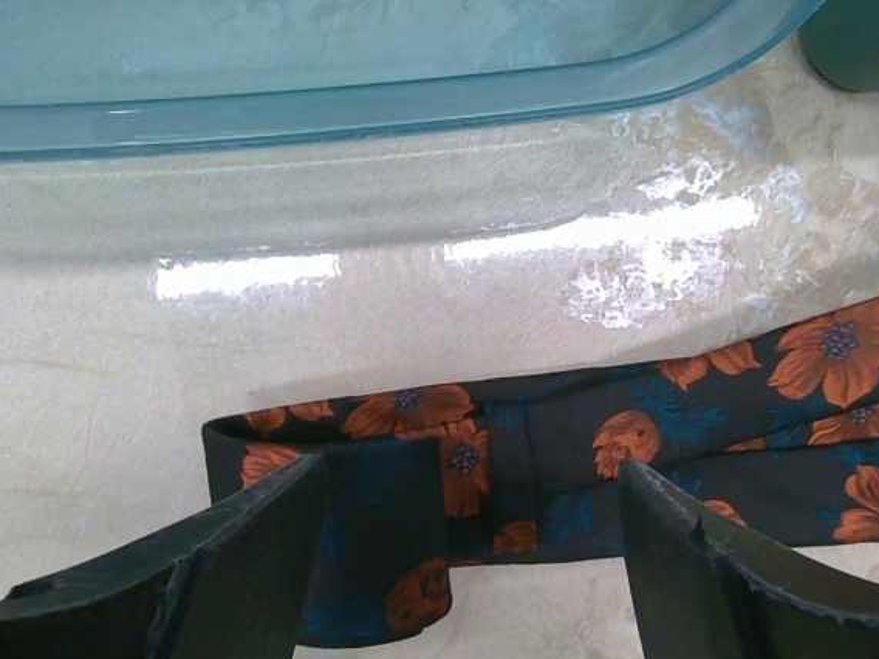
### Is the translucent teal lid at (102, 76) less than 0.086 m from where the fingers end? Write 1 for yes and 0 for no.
0

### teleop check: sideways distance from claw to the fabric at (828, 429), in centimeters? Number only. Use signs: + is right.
12.0

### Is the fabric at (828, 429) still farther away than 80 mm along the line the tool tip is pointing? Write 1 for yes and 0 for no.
0

